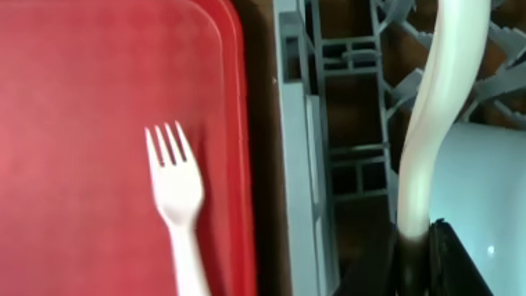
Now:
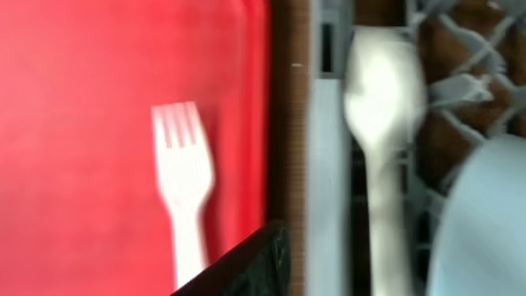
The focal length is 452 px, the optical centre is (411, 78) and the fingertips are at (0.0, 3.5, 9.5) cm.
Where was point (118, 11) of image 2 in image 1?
[106, 47]
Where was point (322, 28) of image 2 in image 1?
[285, 41]
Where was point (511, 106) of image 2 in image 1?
[475, 99]
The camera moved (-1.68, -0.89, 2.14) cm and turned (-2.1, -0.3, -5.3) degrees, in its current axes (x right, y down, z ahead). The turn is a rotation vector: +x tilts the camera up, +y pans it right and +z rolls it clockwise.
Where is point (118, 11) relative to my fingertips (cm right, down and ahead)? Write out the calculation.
Match in image 1: (106, 47)
Lens distortion: small
Without the rotation = (106, 47) rotated by (2.1, 0.3, 5.3) degrees = (113, 2)
Shift in y = 2 - 11 = -9 px, too small to triangulate
Depth by eye ≈ 23.7 cm
Right of the camera = (x - centre x) × depth / focal length = (118 - 411) × 23.7 / 452 = -15.4 cm
Down from the camera = (y - centre y) × depth / focal length = (11 - 78) × 23.7 / 452 = -3.5 cm
Offset = (right, down, depth) - fingertips = (-15.4, -3.5, 23.7) - (0.0, 3.5, 9.5) = (-15.4, -7.0, 14.2) cm
Between the fingers? no
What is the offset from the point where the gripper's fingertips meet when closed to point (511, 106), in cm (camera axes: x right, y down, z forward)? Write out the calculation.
Match in image 1: (475, 99)
Lens distortion: small
Without the rotation = (475, 99) rotated by (2.1, 0.3, 5.3) degrees = (476, 88)
Shift in x = 476 - 511 = -35 px
Pixels from centre = 476 - 411 = 65 px
Depth = (focal length × move right - pixels from centre × move ahead) / shift = (452 × (-1.68) - 65 × 2.14) / (-35) = (-759.36 - 139.1) / (-35) = -898.46 / (-35) = 25.7 cm
Right of the camera = (x - centre x) × depth / focal length = (511 - 411) × 25.7 / 452 = 5.7 cm
Down from the camera = (y - centre y) × depth / focal length = (106 - 78) × 25.7 / 452 = 1.6 cm
Offset = (right, down, depth) - fingertips = (5.7, 1.6, 25.7) - (0.0, 3.5, 9.5) = (5.7, -1.9, 16.2) cm
Between the fingers? no
